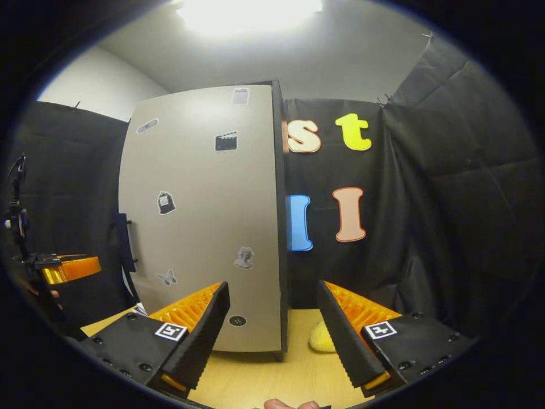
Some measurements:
Compute the norm of the vector from the spot at pixel column 386, row 200 to the spot at pixel column 406, row 199. (in centimetres) Number only. -> 11.4
Give an estimate of the distance between the spot at pixel column 269, row 99 and the spot at pixel column 345, row 243. (in centimetres) Number only. -> 79.2
is the spot at pixel column 386, row 200 behind the spot at pixel column 165, row 100 depth-wise
Return a boolean. -> true
